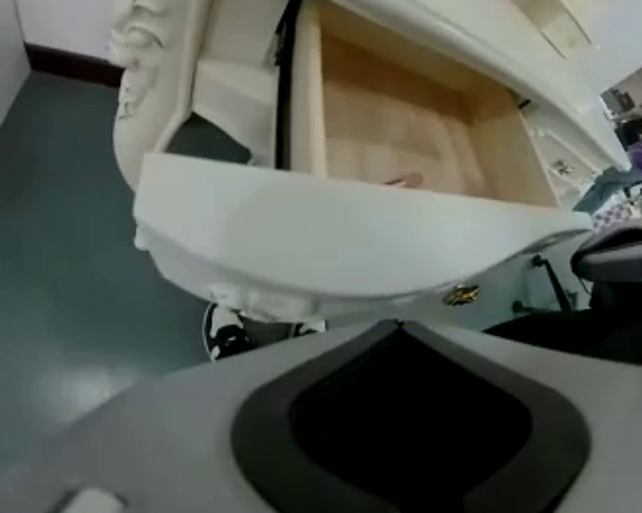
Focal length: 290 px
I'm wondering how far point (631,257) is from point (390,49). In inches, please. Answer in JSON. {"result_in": 14.6}
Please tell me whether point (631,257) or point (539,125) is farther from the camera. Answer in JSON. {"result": "point (539,125)"}
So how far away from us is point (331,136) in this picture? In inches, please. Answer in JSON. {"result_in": 10.6}
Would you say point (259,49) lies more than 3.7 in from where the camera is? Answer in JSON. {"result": true}
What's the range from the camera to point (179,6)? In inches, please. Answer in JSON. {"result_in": 7.0}
